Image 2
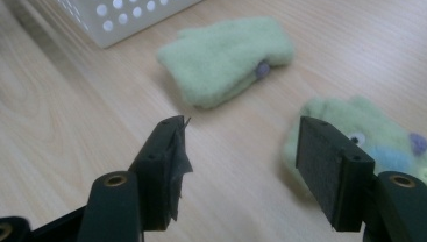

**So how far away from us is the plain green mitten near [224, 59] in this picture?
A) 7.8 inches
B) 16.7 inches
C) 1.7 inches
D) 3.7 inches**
A

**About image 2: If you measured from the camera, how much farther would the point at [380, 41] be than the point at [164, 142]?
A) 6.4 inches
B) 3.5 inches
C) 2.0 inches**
A

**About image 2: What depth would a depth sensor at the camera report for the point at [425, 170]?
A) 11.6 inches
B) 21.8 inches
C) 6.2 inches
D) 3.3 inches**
C

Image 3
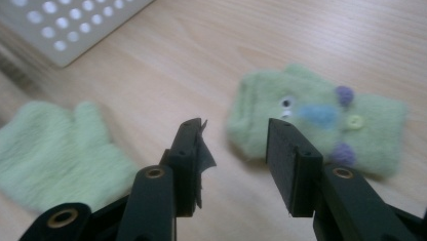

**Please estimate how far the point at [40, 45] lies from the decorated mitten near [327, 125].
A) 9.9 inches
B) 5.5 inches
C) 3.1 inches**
A

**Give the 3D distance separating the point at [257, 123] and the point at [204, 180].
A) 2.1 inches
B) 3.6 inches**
A

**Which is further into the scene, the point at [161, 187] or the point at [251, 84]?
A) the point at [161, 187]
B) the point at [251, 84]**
B

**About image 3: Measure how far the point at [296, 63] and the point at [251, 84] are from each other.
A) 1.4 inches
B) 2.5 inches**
B

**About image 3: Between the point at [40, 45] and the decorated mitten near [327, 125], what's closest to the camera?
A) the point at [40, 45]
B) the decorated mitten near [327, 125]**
B

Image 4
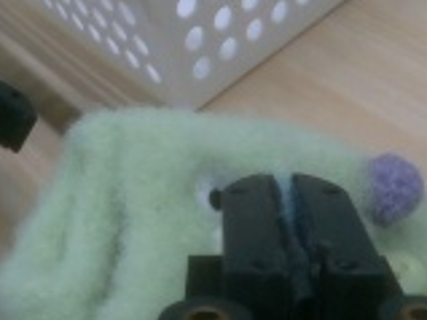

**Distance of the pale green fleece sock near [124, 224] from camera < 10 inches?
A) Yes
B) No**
A

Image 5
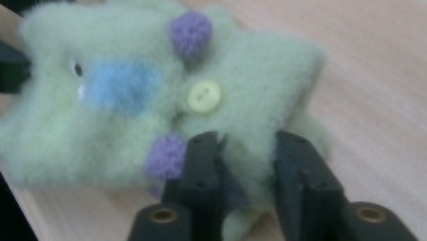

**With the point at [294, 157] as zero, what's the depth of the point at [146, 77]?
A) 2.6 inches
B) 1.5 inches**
B

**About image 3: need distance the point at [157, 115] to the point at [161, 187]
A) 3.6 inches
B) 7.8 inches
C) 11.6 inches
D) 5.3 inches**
D

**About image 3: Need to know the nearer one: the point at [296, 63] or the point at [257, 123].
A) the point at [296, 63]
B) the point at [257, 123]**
B

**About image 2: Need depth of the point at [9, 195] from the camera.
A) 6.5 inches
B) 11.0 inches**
A

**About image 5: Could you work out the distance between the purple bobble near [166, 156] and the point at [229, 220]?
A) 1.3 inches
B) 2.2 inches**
A

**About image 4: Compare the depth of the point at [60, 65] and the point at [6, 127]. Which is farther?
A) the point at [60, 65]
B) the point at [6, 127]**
A

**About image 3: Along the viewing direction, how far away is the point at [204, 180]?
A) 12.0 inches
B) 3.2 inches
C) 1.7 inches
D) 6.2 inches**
D

